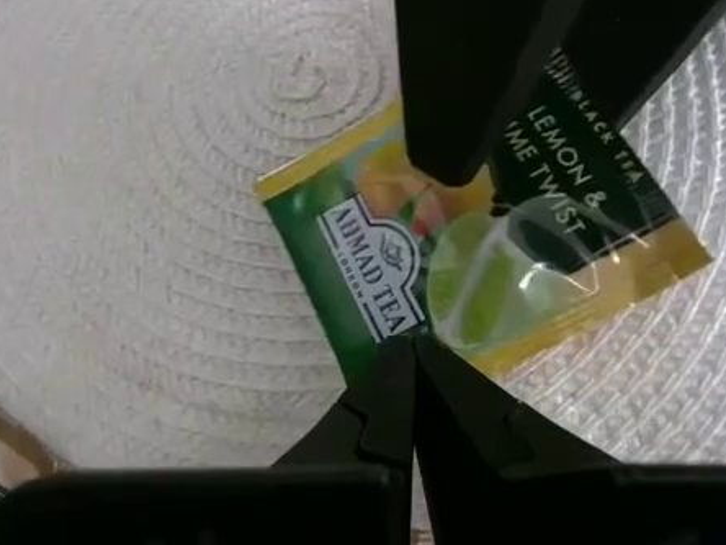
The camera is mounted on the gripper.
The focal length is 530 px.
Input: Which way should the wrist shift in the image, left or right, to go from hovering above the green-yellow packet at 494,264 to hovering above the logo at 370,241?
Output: Left
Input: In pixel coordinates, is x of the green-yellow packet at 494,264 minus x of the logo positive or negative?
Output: Positive
